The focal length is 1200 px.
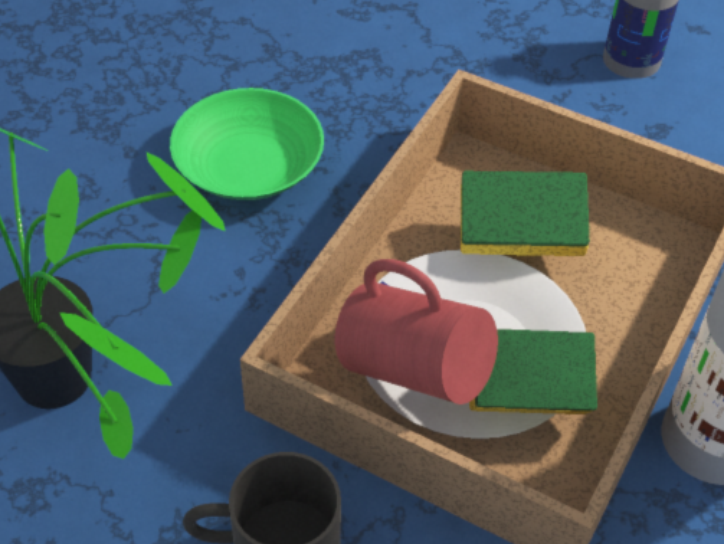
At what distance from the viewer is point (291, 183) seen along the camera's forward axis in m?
1.14

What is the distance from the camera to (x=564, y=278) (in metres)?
1.11

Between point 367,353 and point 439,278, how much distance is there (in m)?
0.18

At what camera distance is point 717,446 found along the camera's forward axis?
944mm

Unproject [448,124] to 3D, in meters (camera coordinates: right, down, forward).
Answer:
(0.085, -0.146, 1.194)

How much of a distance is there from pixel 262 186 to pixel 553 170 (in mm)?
288

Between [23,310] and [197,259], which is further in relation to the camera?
[197,259]

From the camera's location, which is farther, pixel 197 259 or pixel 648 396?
pixel 197 259

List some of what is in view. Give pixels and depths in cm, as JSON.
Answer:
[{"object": "sponge", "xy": [524, 213], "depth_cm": 108.4}, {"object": "bottle", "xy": [644, 12], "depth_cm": 122.6}, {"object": "mug", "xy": [416, 337], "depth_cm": 91.0}]

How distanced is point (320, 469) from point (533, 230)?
31.4 centimetres

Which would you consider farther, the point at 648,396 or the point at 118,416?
the point at 648,396

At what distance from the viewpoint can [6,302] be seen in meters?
0.98

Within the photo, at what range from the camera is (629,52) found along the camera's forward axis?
1.27 meters

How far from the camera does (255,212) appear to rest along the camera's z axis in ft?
3.81

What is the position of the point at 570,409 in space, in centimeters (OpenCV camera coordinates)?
(16.7, 11.0, 96.7)

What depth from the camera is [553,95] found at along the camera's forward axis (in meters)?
1.27

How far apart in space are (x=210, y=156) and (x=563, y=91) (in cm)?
37.9

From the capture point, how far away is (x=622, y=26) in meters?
1.25
